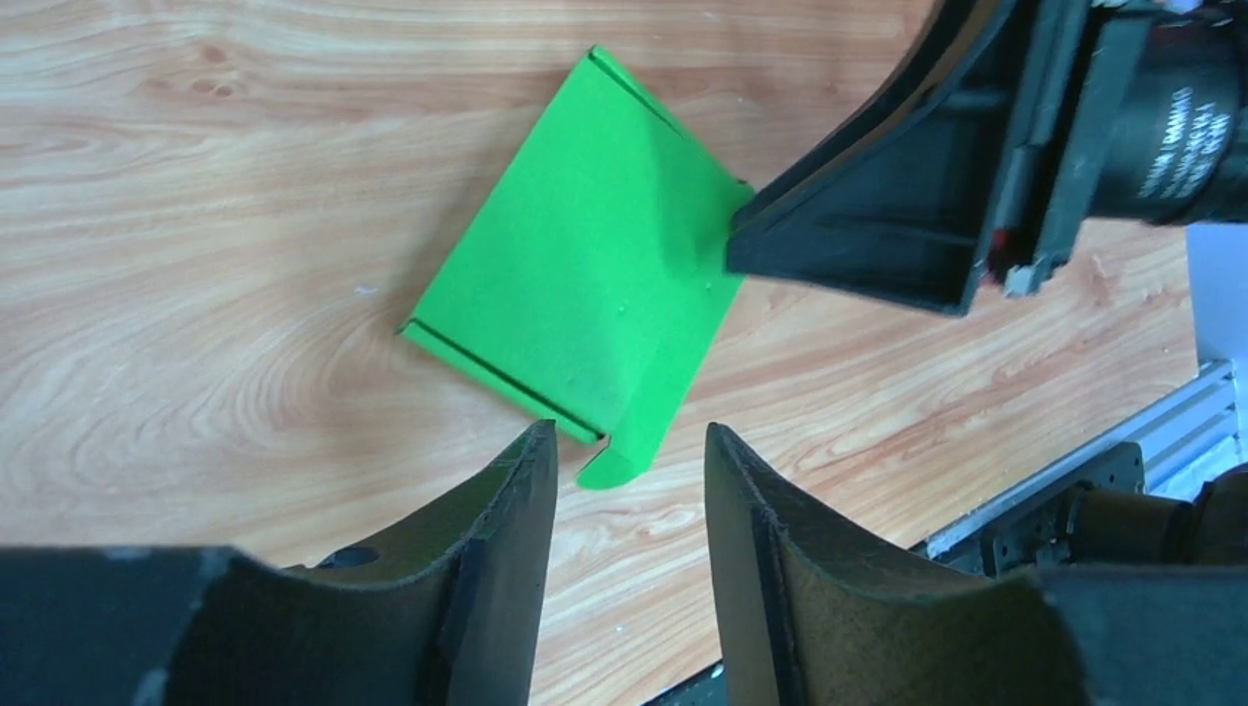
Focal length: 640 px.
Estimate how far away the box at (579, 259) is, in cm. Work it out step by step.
Actual span ≈ 10.2 cm
Endpoints: (487, 198), (710, 345)
Span in pixels = √((710 − 487)² + (345 − 198)²) = 267 px
Distance from the camera = focal length × actual span ÷ span in pixels = 640 × 10.2 ÷ 267 = 24.4 cm
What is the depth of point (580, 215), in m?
0.231
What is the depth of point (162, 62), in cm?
19.2
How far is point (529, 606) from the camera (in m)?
0.104
